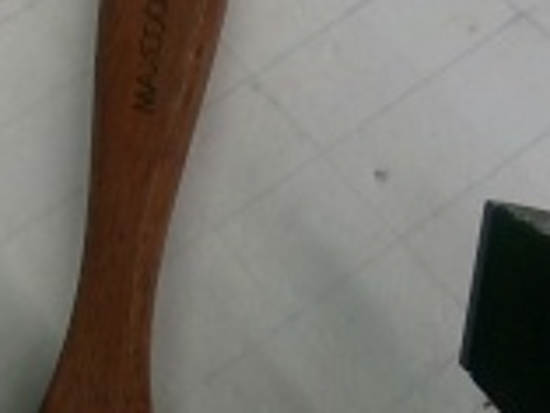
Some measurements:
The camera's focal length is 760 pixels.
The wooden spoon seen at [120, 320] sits 4.4 in from the camera.
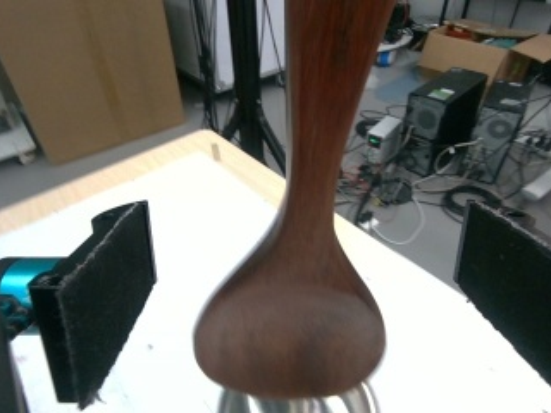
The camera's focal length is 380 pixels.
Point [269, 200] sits 22.7 in from the camera.
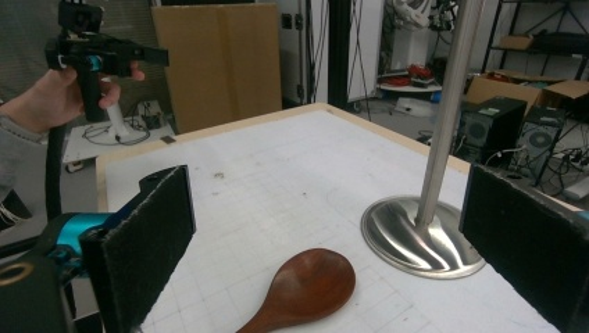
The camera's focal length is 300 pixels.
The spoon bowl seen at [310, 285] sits 11.4 in from the camera.
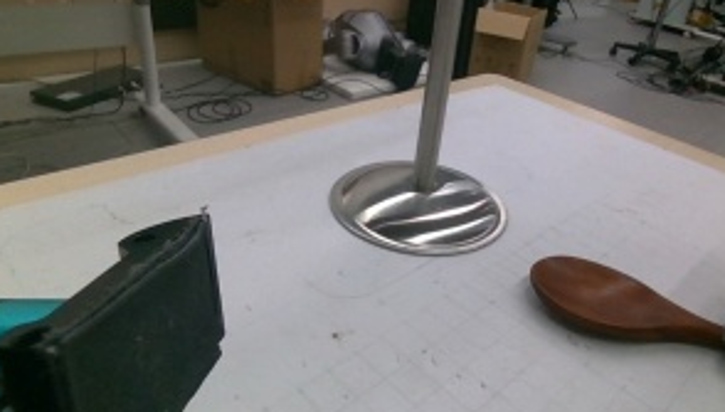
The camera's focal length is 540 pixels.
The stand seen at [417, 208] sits 17.1 in from the camera.
